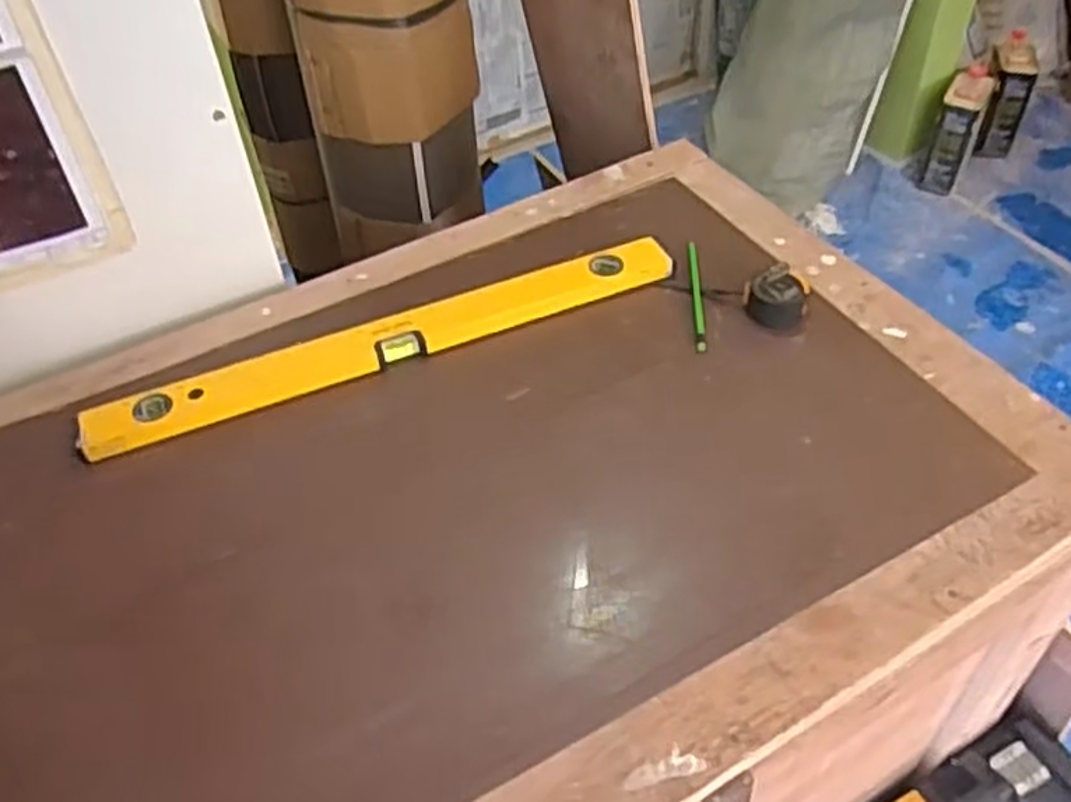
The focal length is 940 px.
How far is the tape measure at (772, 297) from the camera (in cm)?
94.0
